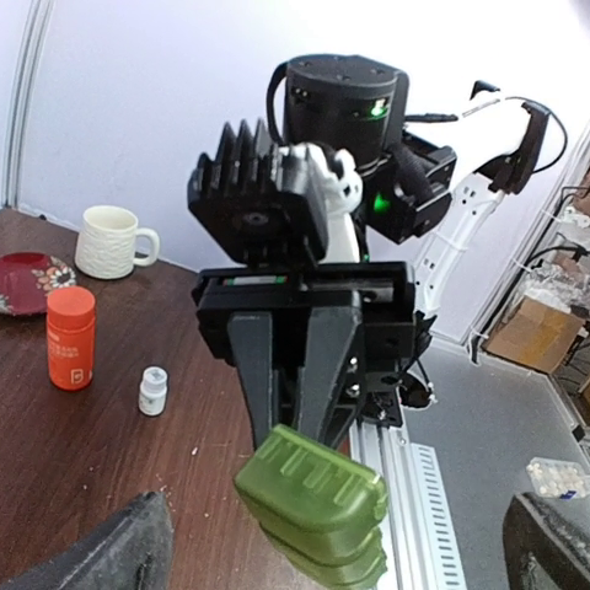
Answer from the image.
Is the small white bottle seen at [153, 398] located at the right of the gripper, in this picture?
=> Nope
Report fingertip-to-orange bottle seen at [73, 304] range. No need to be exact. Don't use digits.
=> Three hundred seventy-five millimetres
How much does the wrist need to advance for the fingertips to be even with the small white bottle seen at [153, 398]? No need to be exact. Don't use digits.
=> Two hundred sixty-four millimetres
